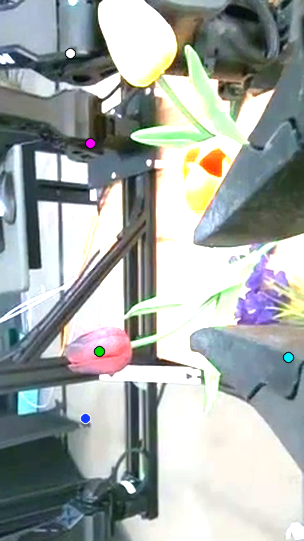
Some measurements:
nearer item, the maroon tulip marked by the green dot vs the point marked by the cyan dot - The point marked by the cyan dot
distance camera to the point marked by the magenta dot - 657 mm
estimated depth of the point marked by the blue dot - 2672 mm
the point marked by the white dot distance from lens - 386 mm
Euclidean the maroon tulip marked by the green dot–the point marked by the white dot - 254 mm
